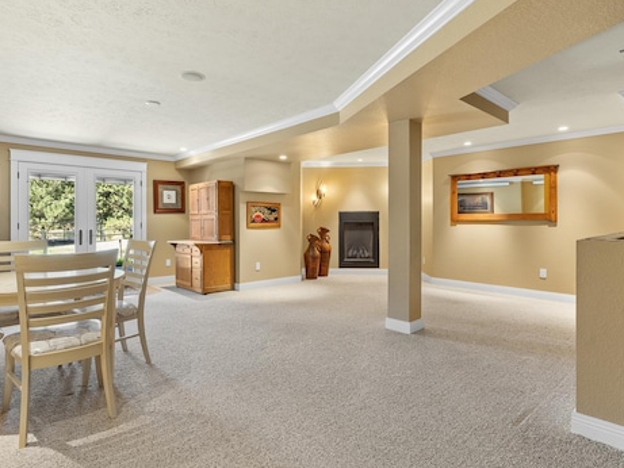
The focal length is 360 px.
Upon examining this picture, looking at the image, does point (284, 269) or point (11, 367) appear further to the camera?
point (284, 269)

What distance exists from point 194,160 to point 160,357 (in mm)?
4337

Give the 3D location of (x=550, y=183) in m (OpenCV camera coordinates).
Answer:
(3.45, -0.74, 5.51)

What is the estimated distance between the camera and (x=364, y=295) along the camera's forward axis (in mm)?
5771

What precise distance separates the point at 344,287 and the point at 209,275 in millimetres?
2335

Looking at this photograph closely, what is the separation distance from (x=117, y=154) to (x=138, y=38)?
446 cm

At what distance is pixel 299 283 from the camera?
6912 millimetres

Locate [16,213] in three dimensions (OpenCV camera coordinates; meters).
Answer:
(-4.50, -0.32, 5.30)

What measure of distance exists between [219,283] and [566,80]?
5.10 meters

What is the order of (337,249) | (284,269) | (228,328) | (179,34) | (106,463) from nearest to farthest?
1. (106,463)
2. (179,34)
3. (228,328)
4. (284,269)
5. (337,249)

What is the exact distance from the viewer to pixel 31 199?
547cm

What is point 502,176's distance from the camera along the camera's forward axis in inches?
233

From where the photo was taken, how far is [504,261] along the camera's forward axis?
600cm

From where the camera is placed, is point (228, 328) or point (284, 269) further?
point (284, 269)

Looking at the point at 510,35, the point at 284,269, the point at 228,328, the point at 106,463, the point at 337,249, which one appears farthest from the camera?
the point at 337,249

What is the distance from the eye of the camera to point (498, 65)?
2413mm

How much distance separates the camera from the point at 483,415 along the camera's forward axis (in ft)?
7.42

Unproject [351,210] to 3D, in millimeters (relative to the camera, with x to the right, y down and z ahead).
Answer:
(831, -520, 8001)

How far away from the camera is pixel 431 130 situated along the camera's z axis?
4.30 meters

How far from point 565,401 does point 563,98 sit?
296 cm

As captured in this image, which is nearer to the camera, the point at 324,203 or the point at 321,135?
the point at 321,135

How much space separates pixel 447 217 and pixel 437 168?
90cm

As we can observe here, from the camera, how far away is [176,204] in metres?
7.13
